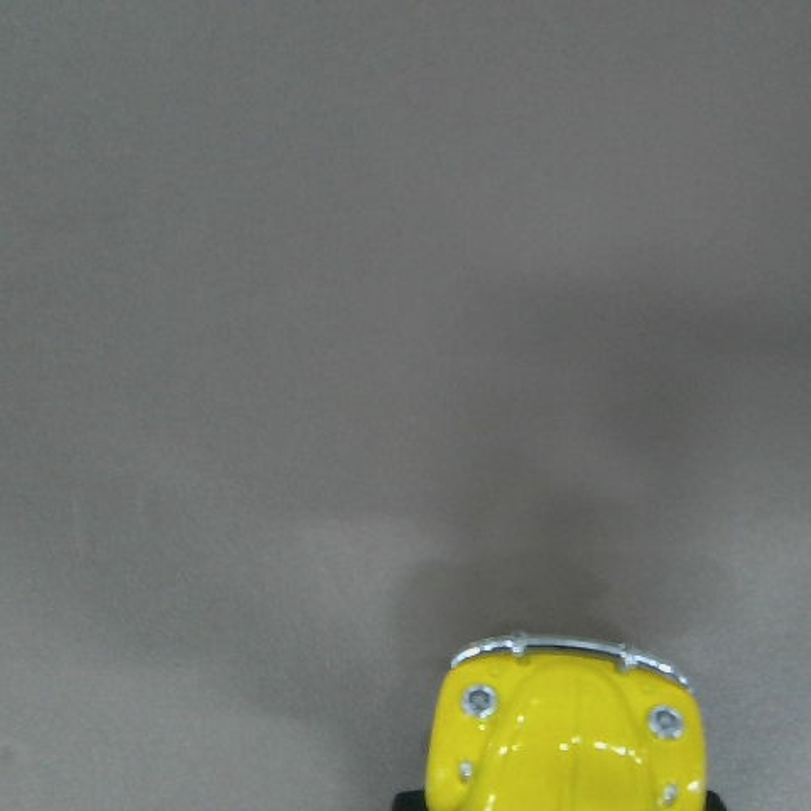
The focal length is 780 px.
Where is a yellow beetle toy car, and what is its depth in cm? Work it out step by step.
Location: (551, 722)
Edges: (435, 722), (700, 722)
Size in pixels = 700 - 435 = 265 px
Physical size ≈ 4.4 cm
Distance from the camera = focal length · physical size / size in pixels = 780 · 4.4 / 265 = 13.0 cm
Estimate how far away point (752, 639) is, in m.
0.159
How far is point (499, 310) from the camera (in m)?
0.148
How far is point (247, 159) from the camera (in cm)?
14.3
